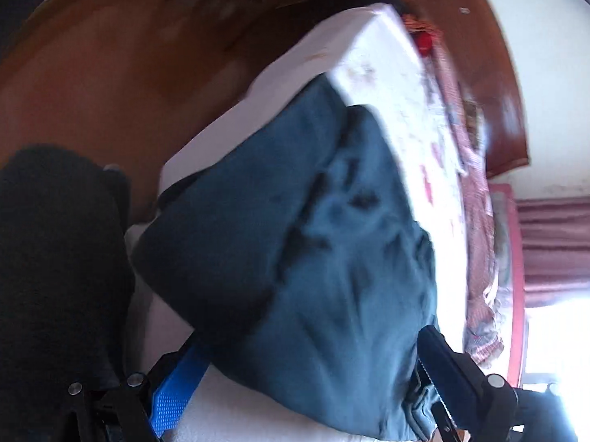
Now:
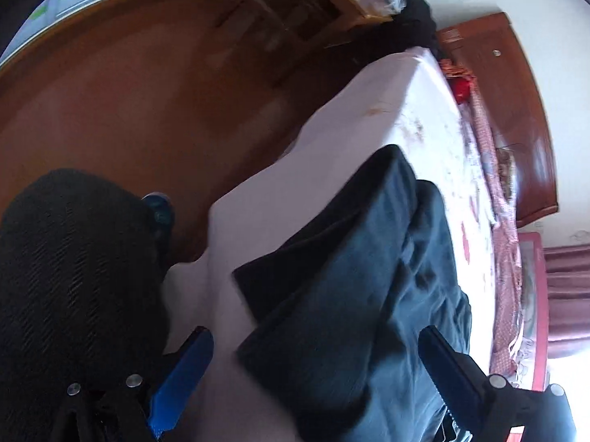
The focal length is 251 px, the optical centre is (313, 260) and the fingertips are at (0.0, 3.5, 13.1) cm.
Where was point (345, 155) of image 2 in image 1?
[279, 93]
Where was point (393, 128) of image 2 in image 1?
[335, 68]
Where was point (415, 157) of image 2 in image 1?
[359, 95]
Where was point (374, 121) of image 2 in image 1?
[314, 64]
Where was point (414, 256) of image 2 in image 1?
[349, 175]
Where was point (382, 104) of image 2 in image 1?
[326, 49]
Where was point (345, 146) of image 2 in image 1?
[281, 87]
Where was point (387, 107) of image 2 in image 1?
[331, 52]
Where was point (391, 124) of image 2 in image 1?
[333, 65]
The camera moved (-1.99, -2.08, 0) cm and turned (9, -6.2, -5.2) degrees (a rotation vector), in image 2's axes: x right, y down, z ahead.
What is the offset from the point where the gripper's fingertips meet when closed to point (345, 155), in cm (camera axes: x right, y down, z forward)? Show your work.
Same point in image 1: (279, 93)
Lens distortion: too large to triangulate
Depth by eye ≈ 17.6 cm
Right of the camera ≈ 2.4 cm
Down from the camera ≈ -7.9 cm
Offset = (right, down, depth) - fingertips = (2.4, -7.9, 17.6) - (0.0, 3.5, 13.1) = (2.4, -11.4, 4.5) cm
Between the fingers? no
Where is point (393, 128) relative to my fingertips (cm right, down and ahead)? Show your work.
Same point in image 1: (335, 68)
Lens distortion: too large to triangulate
Depth by eye ≈ 22.0 cm
Right of the camera ≈ 8.1 cm
Down from the camera ≈ -13.4 cm
Offset = (right, down, depth) - fingertips = (8.1, -13.4, 22.0) - (0.0, 3.5, 13.1) = (8.1, -16.9, 8.9) cm
Between the fingers? no
